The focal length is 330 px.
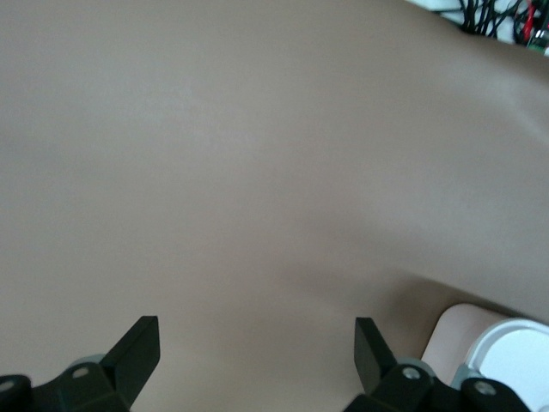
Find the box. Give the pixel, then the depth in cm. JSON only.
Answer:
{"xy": [503, 355], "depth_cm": 42.4}

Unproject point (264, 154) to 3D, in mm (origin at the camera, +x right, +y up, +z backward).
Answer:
(-17, 86, -554)

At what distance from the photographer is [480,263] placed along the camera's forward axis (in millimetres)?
568

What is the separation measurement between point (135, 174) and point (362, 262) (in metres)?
0.413

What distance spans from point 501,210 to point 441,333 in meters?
0.232

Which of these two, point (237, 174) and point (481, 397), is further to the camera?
point (237, 174)

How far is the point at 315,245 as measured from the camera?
56.8 cm

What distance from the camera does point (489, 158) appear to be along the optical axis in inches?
21.67

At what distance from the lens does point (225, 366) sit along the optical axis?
59.1cm

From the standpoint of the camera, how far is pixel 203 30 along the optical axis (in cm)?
53.5

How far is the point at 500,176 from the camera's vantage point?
21.78 inches

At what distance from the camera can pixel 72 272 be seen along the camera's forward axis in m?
0.576

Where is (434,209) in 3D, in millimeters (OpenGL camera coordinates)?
(271, -5, -560)

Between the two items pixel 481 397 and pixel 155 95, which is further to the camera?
pixel 155 95

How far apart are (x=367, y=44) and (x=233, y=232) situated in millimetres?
378

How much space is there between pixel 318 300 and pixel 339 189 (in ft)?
0.647

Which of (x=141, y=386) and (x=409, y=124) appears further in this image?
(x=409, y=124)

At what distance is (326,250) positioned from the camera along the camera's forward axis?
22.38 inches
